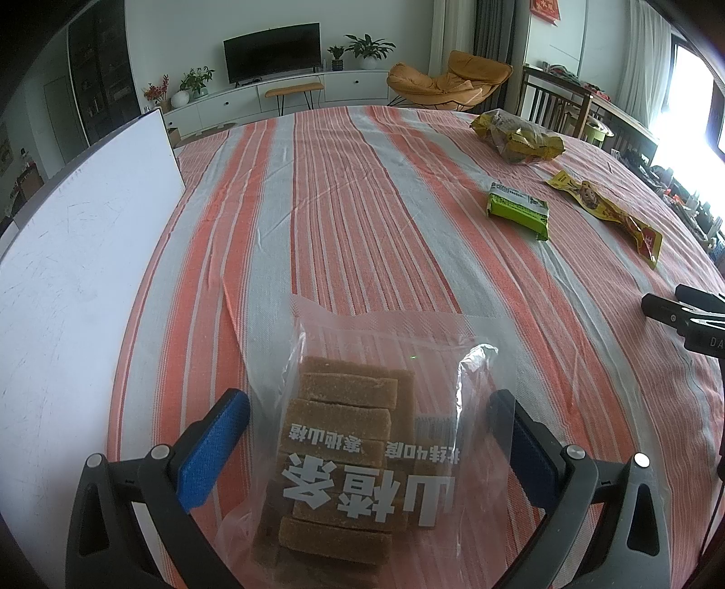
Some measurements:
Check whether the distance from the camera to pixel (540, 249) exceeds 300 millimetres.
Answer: Nope
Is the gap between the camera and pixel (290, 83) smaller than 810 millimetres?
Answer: Nope
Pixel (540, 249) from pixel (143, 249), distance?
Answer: 293 millimetres
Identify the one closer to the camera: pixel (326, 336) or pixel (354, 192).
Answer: Pixel (326, 336)
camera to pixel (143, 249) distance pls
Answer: 156 millimetres
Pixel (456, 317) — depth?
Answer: 135 millimetres
